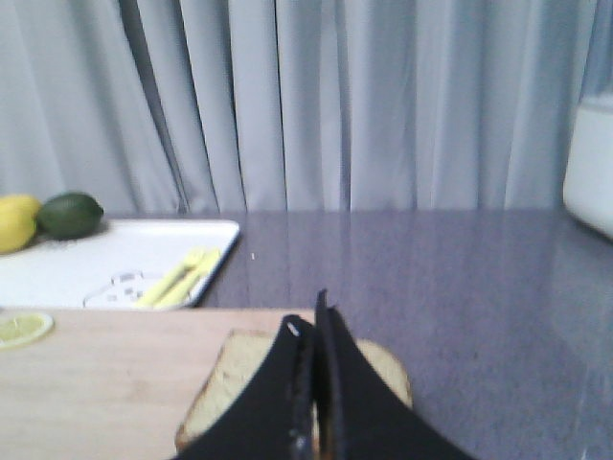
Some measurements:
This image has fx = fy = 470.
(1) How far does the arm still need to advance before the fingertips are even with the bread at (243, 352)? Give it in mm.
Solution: 198
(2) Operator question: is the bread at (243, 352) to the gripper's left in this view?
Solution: yep
